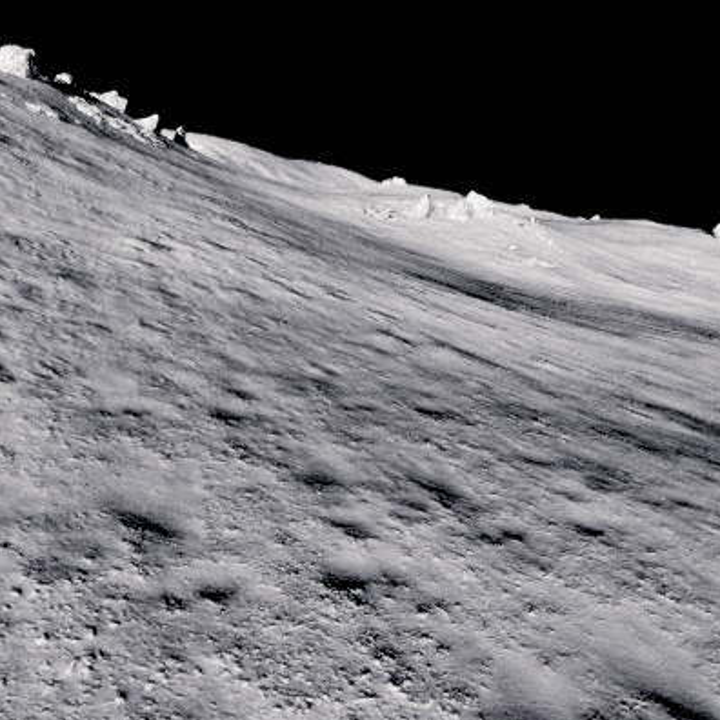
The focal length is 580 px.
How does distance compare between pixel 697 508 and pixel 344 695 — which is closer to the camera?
pixel 344 695

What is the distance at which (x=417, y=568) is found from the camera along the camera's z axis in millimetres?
6590

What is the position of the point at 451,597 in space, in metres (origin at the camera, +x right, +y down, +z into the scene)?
(1.02, 2.62, 6.21)

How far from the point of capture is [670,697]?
17.7ft

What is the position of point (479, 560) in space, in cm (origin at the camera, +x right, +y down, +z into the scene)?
(148, 249, 698)

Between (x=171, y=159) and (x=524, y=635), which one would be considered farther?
(x=171, y=159)

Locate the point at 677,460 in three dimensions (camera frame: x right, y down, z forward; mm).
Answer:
(6713, 2152, 11958)

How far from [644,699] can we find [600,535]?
308 cm

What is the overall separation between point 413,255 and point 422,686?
42.5 m

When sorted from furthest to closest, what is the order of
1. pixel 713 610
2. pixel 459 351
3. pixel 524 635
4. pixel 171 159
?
pixel 171 159 > pixel 459 351 > pixel 713 610 > pixel 524 635

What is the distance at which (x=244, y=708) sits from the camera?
4.42m

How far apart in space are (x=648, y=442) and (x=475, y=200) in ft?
181

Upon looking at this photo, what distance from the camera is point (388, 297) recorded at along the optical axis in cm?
2239

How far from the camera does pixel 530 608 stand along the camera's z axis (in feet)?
20.6

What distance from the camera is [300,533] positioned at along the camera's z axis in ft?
22.3

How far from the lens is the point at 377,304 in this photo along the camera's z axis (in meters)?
20.6

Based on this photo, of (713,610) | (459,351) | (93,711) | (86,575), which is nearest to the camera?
(93,711)

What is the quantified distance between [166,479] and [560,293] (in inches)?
1645

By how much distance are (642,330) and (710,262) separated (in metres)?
53.0

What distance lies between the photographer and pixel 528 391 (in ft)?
47.5

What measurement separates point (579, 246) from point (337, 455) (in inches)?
2507

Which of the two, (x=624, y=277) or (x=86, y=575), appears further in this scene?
(x=624, y=277)

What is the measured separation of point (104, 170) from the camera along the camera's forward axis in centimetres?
3272
